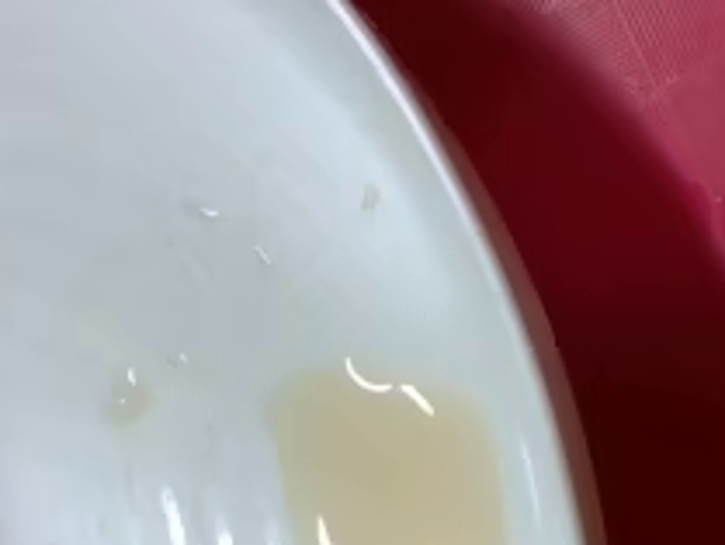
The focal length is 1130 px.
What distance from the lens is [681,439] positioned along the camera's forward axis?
0.103m

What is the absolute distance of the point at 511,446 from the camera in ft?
0.344

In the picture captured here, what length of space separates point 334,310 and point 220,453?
2.3cm

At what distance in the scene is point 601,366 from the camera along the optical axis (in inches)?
4.22

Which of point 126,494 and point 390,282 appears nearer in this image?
point 390,282

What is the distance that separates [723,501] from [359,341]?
3.9 centimetres

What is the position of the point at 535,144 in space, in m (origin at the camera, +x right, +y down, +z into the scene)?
(0.017, -0.013, 0.110)

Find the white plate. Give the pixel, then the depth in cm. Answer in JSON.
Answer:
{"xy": [22, 376], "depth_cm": 14.8}

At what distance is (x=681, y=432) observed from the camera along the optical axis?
10.3cm

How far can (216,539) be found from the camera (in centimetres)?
12.9

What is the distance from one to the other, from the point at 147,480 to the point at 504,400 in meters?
0.049

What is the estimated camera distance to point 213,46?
0.399 ft

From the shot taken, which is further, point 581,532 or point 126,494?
point 126,494

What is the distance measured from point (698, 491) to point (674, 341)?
0.014 meters

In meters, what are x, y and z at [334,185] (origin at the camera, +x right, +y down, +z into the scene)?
(-0.002, -0.008, 0.114)

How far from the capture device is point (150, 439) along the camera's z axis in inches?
5.29

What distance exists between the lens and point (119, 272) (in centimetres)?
13.5

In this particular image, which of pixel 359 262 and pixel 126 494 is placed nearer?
pixel 359 262
